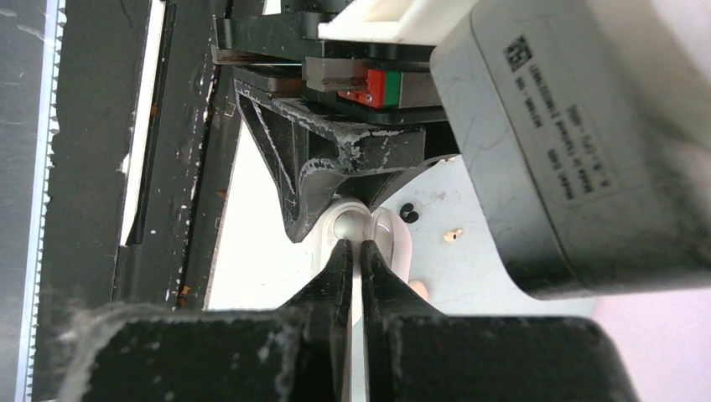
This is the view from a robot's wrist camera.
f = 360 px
How far away does the spot at 103,265 sit from the point where this was shot in cm?
=> 35.0 cm
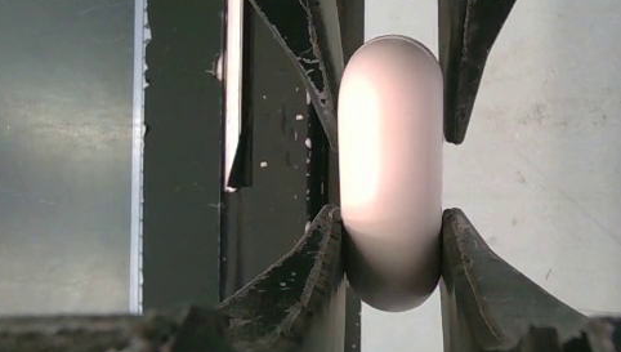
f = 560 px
How far away does the spot at 197,281 sit from the point where this was shot in cm?
=> 38.5 cm
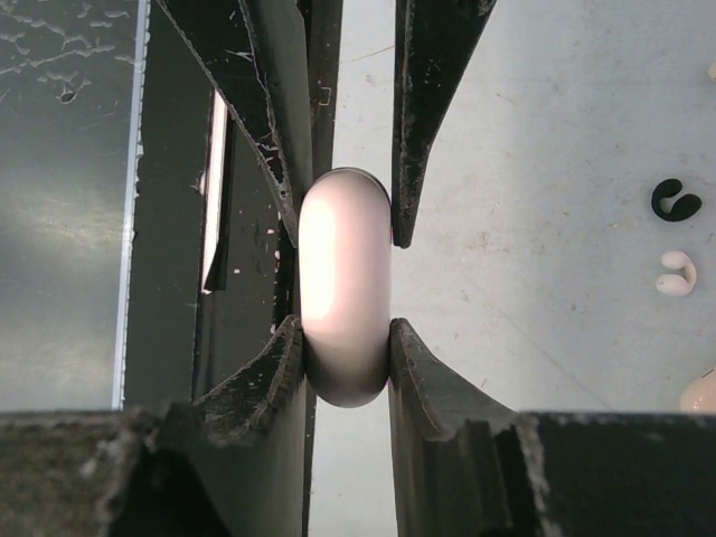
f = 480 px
How far away does the spot at 661,203 sit from the point where this was shot in cm?
=> 29.9 cm
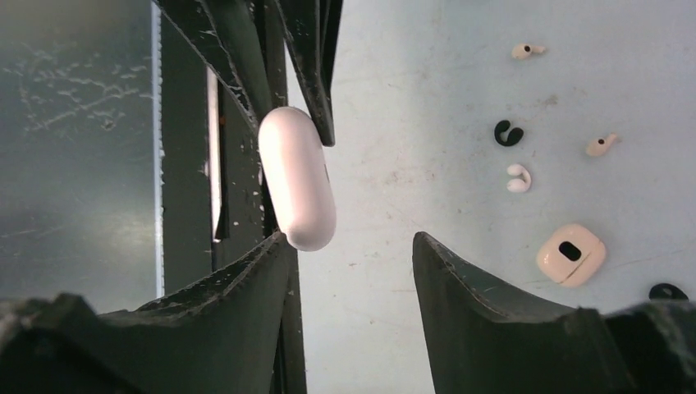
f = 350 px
How far away does the spot at 189,164 sit from the point where this was shot in cm?
=> 39.3 cm
